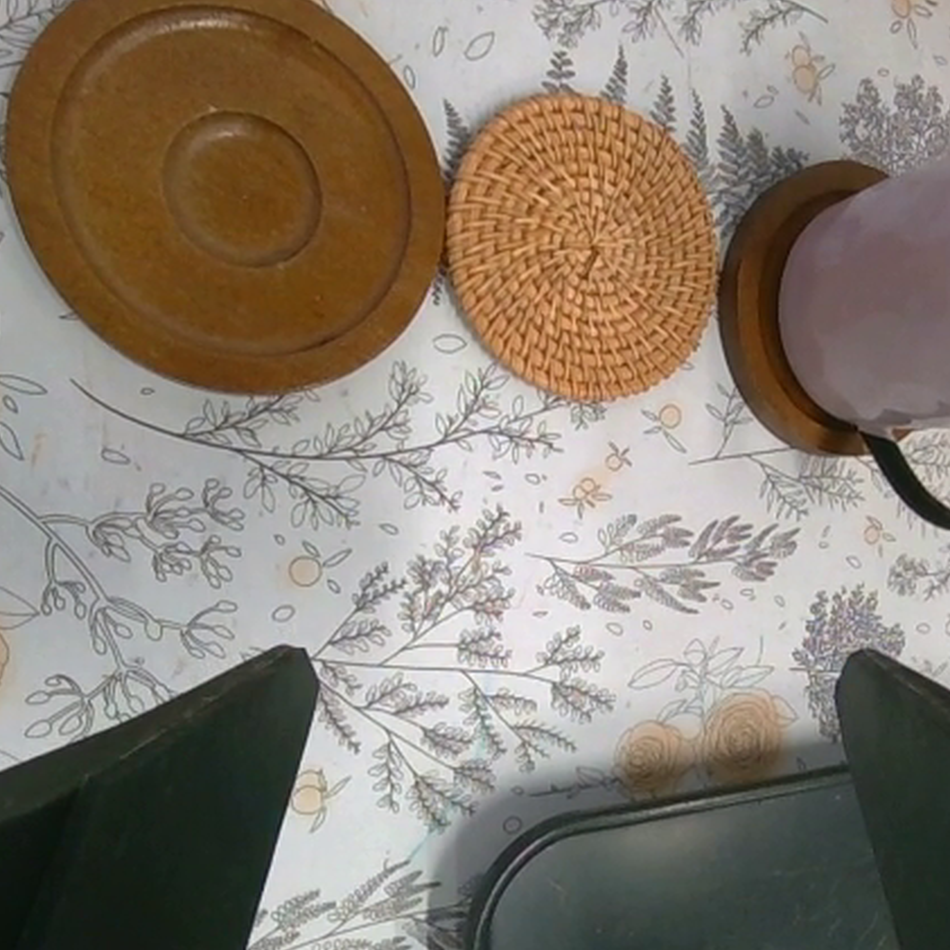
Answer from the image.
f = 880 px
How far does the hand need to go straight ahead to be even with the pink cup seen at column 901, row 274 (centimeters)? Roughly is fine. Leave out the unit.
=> 15
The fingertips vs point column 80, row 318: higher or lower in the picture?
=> lower
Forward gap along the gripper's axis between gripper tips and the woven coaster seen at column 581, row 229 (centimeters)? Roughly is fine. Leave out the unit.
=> 18
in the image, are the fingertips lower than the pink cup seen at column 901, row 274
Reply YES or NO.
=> YES
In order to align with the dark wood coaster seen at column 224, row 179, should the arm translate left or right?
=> left
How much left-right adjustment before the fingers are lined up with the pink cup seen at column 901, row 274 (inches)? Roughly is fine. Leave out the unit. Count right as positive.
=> 4
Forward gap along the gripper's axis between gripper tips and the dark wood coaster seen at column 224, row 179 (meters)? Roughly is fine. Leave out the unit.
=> 0.14
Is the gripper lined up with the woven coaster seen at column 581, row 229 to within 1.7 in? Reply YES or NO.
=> YES
